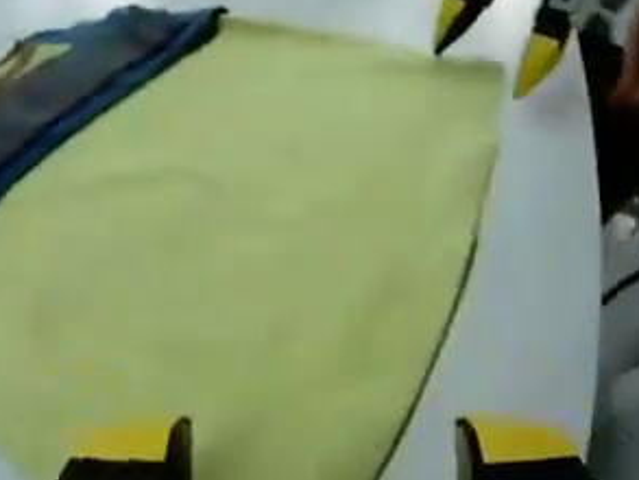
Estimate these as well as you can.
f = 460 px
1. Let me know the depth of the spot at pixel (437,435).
13.9 centimeters.
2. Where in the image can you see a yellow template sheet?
(238,193)
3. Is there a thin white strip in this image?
No.
